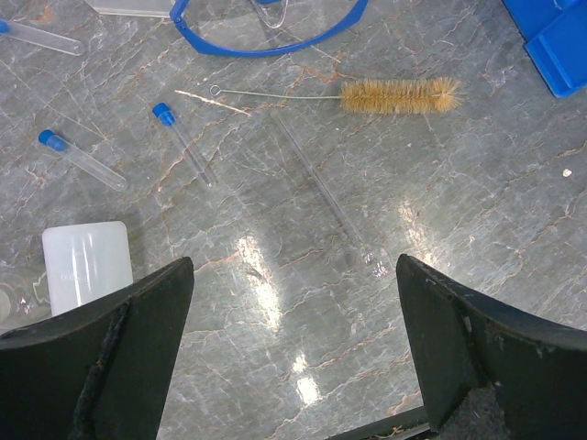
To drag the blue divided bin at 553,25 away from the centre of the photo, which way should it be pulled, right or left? right
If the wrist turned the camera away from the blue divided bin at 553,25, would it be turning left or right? left
